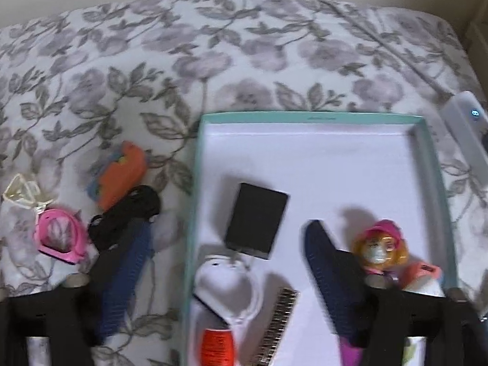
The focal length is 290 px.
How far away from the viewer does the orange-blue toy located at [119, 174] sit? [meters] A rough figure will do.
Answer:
0.26m
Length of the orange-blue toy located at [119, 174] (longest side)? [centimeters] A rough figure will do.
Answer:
7cm
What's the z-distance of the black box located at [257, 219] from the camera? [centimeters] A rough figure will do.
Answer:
22cm
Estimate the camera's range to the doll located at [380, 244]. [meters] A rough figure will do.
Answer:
0.19m
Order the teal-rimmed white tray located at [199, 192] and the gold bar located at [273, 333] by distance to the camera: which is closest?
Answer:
The gold bar
